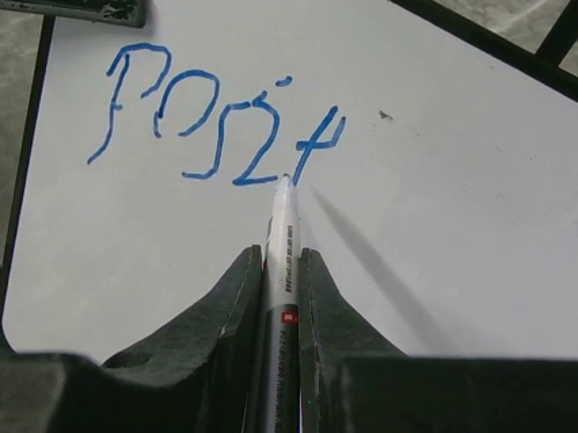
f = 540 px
Find the depth of the spot at pixel 95,45.
approximately 0.23 metres
Measure how far the spot at pixel 95,45 and the spot at pixel 299,253 are from each other.
approximately 0.15 metres
What depth would a depth sensor at the camera report for the spot at pixel 556,14?
approximately 0.39 metres
distance camera the spot at pixel 151,83
approximately 0.23 metres
